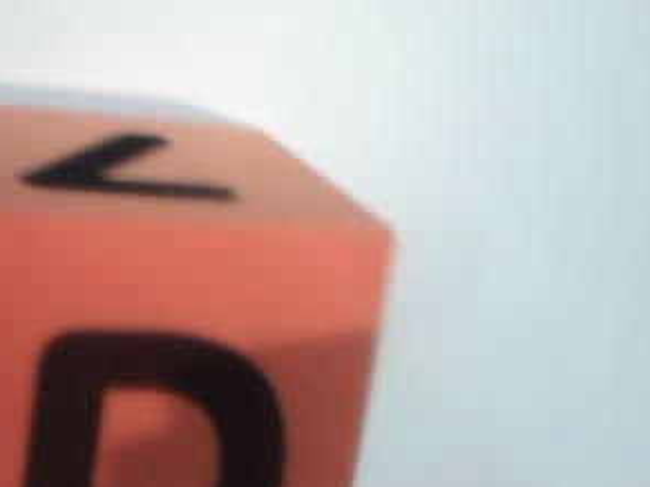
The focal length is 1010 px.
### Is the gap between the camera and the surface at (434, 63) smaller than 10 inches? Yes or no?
yes

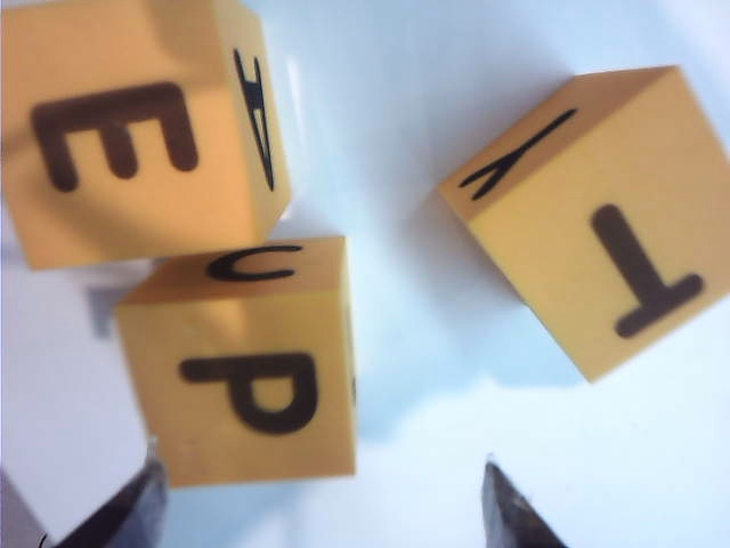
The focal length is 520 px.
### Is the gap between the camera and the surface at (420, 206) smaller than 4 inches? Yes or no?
no

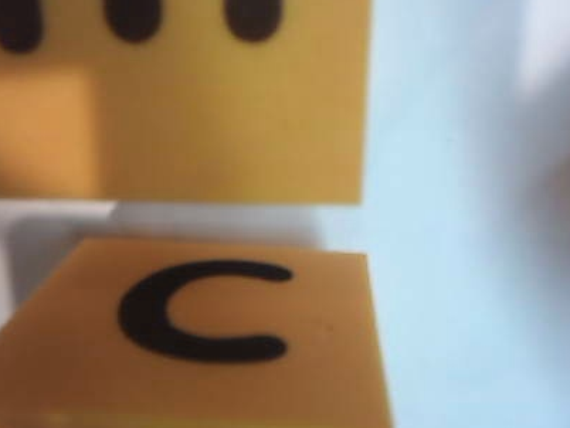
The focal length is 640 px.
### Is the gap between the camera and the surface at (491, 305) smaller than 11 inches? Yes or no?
yes

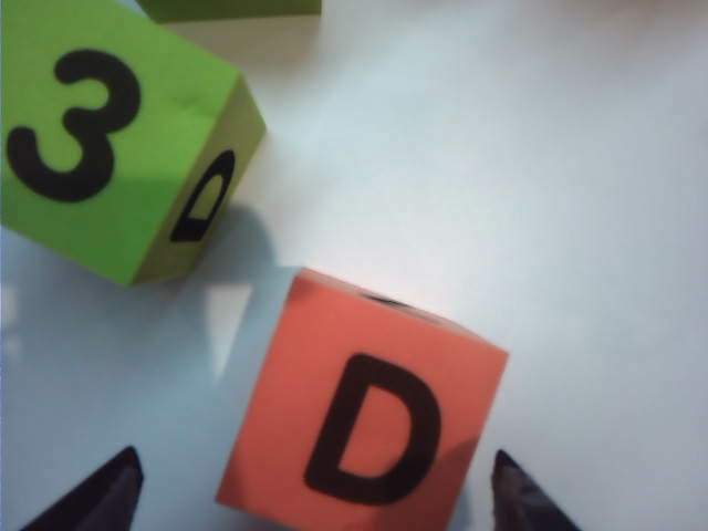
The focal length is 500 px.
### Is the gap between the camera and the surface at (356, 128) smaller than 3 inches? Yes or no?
no

